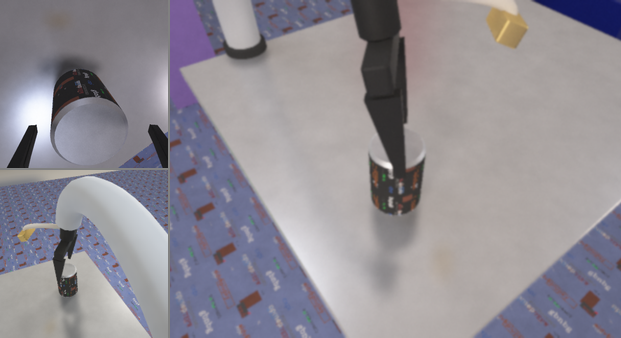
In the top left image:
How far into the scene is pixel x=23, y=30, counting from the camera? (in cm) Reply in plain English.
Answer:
In this image, the depth of pixel x=23, y=30 is roughly 22.8 centimeters.
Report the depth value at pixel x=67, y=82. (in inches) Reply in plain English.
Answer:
The depth of pixel x=67, y=82 is 8.2 inches.
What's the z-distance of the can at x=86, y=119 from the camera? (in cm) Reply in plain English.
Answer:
The z-distance from the camera to the can at x=86, y=119 is 15.6 centimeters.
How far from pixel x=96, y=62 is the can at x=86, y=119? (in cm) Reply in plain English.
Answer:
In the real scene, the can at x=86, y=119 and pixel x=96, y=62 are separated by 11.7 centimeters, point to point.
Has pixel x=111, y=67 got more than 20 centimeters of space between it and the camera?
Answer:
yes
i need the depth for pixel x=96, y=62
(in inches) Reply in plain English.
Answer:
In this image, the depth of pixel x=96, y=62 is roughly 10.0 inches.
